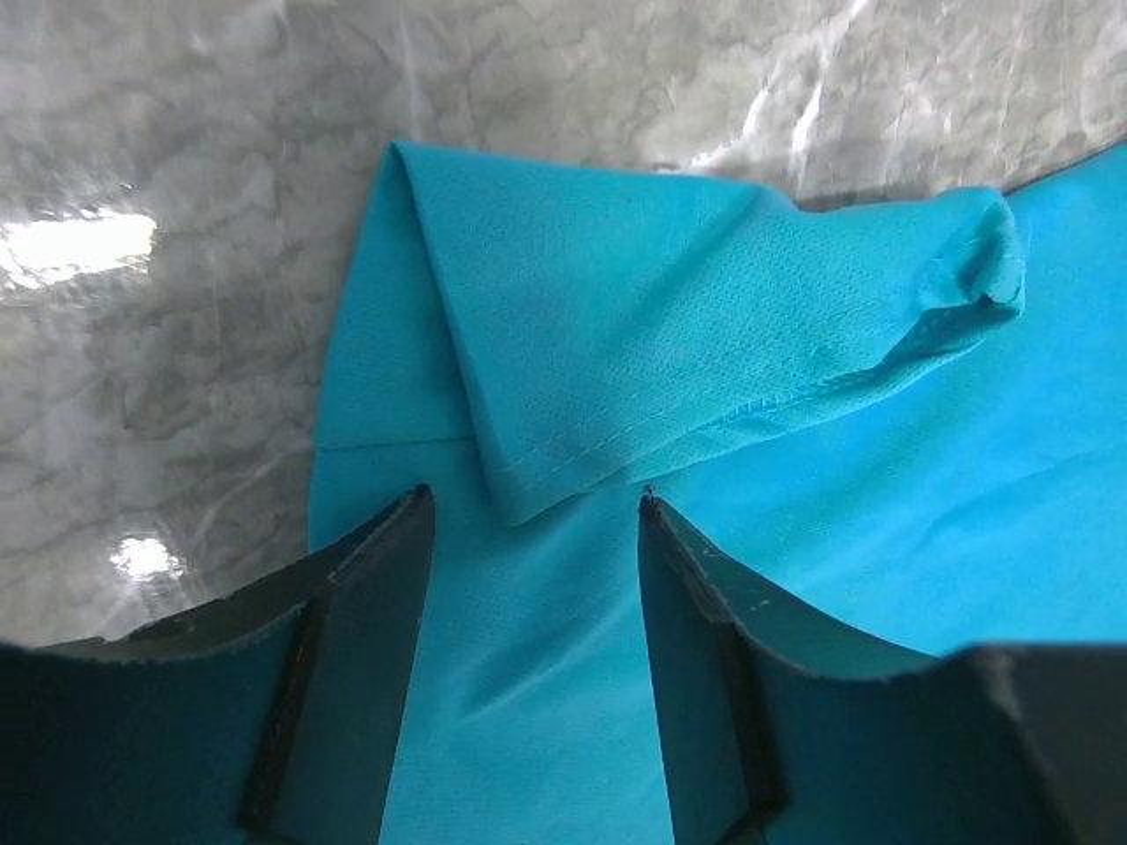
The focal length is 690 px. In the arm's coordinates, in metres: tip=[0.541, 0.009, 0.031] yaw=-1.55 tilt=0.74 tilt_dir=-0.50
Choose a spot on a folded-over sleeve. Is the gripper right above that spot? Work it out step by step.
Folded-over sleeve: at (707, 317)
Going straight down, the gripper lands at: (527, 503)
Gap right in the image ≈ 0.039 m
Gap up in the image ≈ 0.040 m
Image right, in the arm's axes = (cos(yaw), sin(yaw)) = (cos(-1.55), sin(-1.55)) = (0.021, -1.000)
Image up, in the arm's axes = (-sin(yaw), cos(yaw)) = (1.000, 0.021)
Move = gap right * image right + gap up * image up = 0.039 * (0.021, -1.000) + 0.040 * (1.000, 0.021) = (0.041, -0.038) m
Target = tip + move = (0.541, 0.009) + (0.041, -0.038) = (0.582, -0.029) m
Distance to move = sqrt(0.041^2 + (-0.038)^2) = 0.056 m
Lined up (within 0.02 m)? 0.056 >= 0.02, so no
